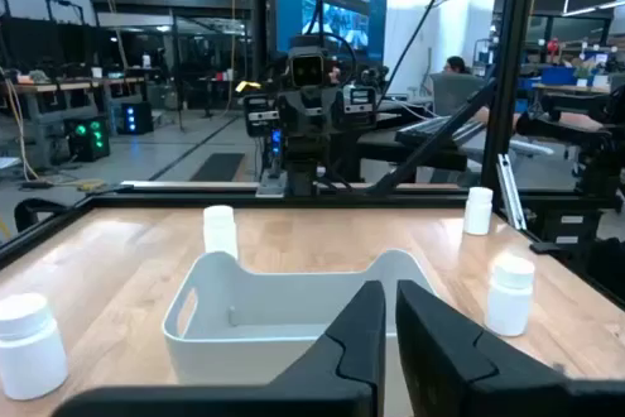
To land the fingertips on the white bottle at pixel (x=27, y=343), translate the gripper 9.7 inches to the left, 5.1 inches down and 5.9 inches forward.
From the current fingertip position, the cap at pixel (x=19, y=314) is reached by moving 9.8 inches to the left, 4.2 inches down and 6.1 inches forward.
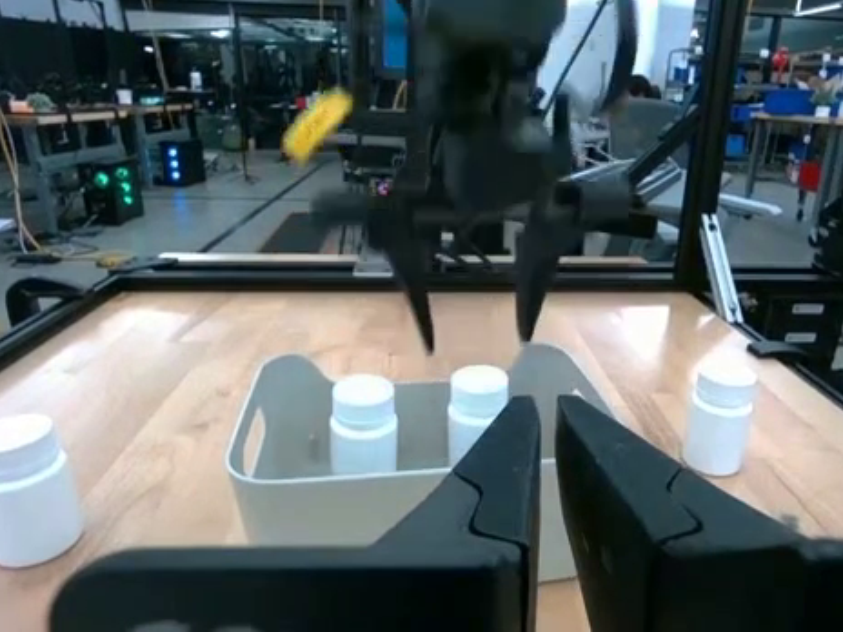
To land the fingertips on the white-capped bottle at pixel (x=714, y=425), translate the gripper 5.5 inches to the right, 5.9 inches down and 9.7 inches forward.
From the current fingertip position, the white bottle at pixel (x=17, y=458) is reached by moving 9.7 inches to the left, 4.5 inches down and 6.0 inches forward.
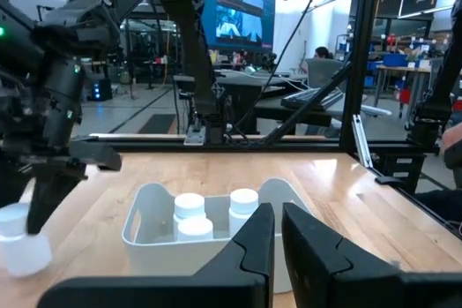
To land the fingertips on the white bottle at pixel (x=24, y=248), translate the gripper 9.7 inches to the left, 5.2 inches down and 5.9 inches forward.
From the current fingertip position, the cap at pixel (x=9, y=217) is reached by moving 10.1 inches to the left, 3.8 inches down and 6.1 inches forward.
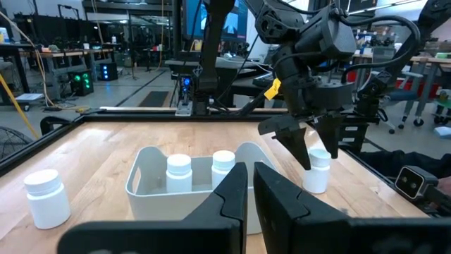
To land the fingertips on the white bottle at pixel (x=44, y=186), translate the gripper 9.7 inches to the left, 4.5 inches down and 6.0 inches forward.
